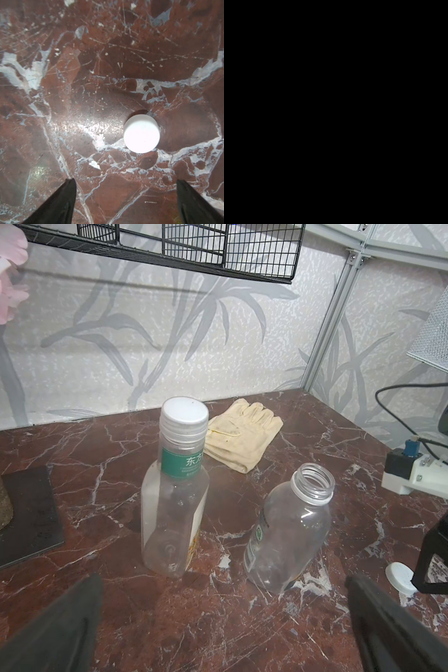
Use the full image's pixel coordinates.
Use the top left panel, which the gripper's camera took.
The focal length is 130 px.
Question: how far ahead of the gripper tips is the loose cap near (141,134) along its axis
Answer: 4.8 cm or so.

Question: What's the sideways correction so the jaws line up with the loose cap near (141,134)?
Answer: 1.7 cm right, roughly.

